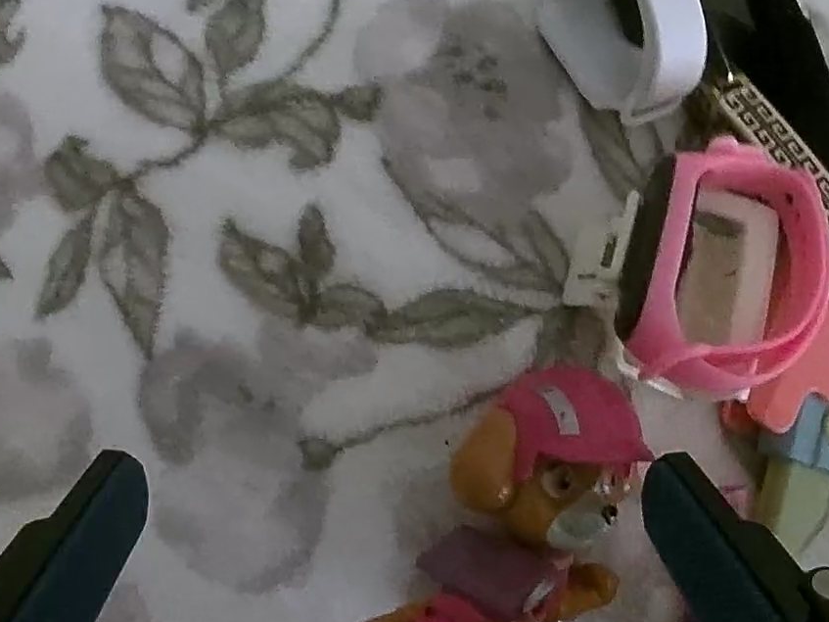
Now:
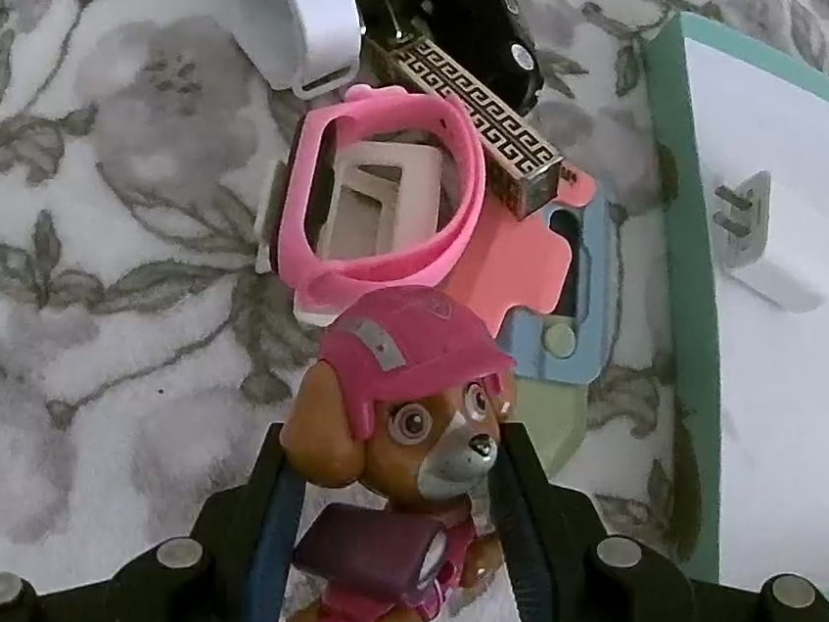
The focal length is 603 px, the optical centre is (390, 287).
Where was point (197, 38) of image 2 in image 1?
[499, 28]
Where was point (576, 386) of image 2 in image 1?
out of view
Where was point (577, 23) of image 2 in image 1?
out of view
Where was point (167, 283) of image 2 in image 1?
[466, 317]
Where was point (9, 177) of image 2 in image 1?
[265, 156]
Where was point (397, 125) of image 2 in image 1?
[746, 188]
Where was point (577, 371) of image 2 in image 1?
out of view
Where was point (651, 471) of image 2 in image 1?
out of view
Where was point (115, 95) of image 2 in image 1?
[405, 78]
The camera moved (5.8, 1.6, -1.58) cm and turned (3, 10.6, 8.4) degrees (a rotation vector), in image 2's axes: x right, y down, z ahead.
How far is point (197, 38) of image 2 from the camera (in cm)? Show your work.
Match in image 1: (499, 28)
Lens distortion: too large to triangulate
Depth ≈ 19.2 cm
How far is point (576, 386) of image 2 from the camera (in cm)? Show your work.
Match in image 1: out of view, so can't triangulate
Depth ≈ 17.2 cm
